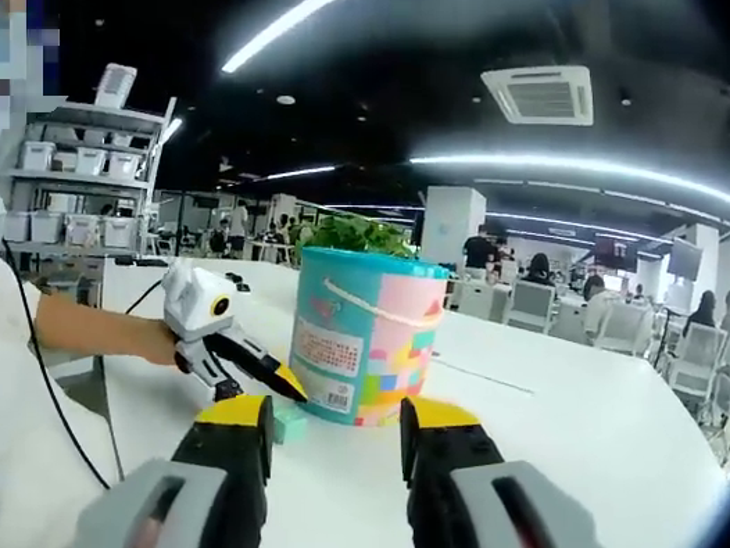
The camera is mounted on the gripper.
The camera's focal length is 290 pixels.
Question: The bucket at pixel (368, 307): how wide?
Answer: 17.4 cm.

Question: Work out how far the bucket at pixel (368, 307) is from the camera's viewpoint.
Answer: 30.2 cm.

Question: Estimate how far from the lens the pale green block is.
Answer: 27.3 cm.

